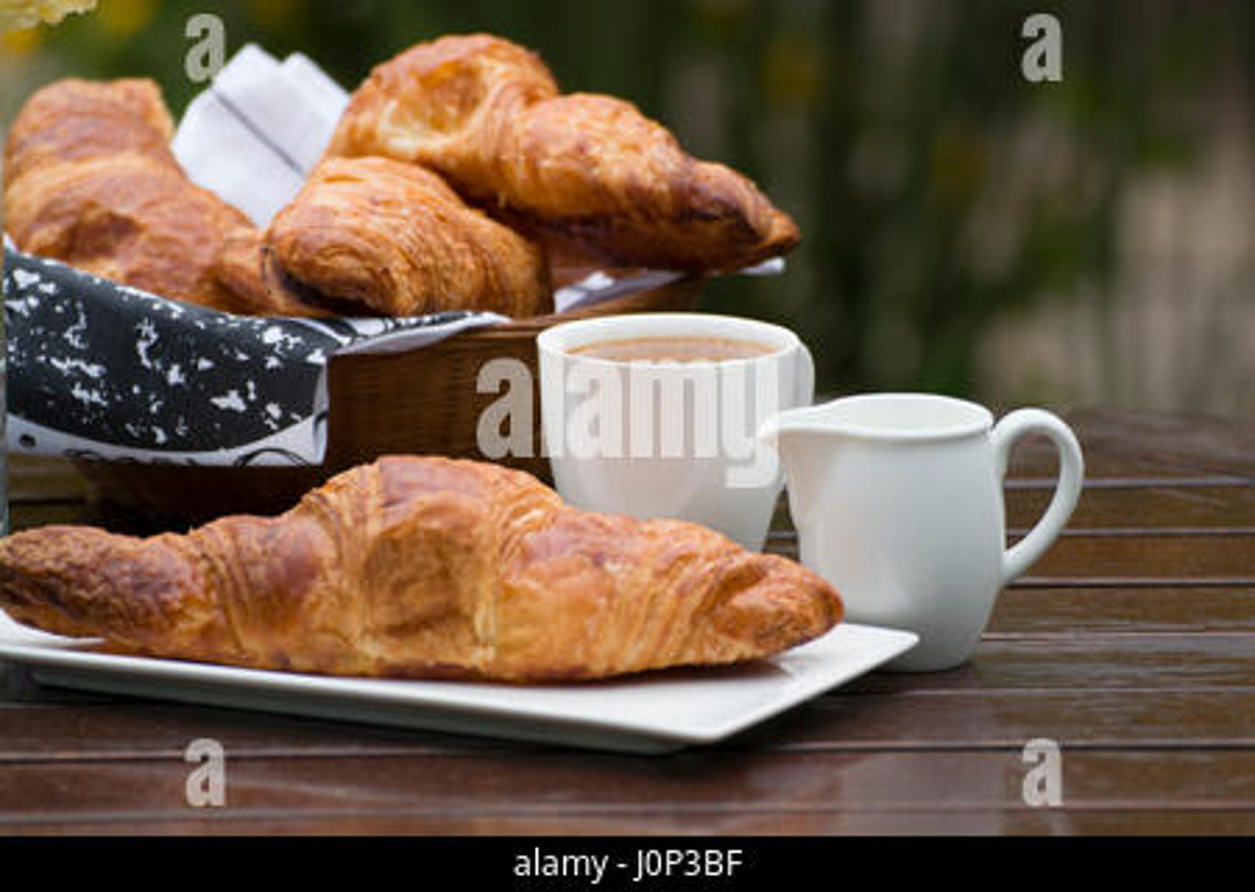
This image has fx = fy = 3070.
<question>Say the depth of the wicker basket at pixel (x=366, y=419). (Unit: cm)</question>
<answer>Roughly 85.2 cm.</answer>
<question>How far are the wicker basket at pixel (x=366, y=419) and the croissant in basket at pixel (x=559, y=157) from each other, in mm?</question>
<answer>Just about 108 mm.</answer>
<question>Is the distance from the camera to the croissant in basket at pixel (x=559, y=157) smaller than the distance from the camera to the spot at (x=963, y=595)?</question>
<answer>Nope</answer>
